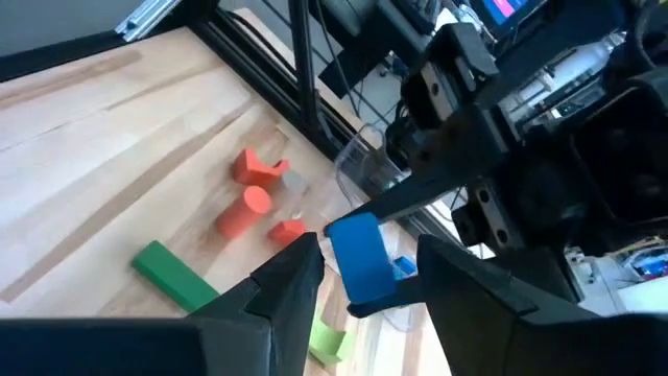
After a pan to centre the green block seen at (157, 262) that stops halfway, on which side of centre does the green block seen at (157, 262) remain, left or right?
Left
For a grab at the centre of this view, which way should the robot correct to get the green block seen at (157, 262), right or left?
Left
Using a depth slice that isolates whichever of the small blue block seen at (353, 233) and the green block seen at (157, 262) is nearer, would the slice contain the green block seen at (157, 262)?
No
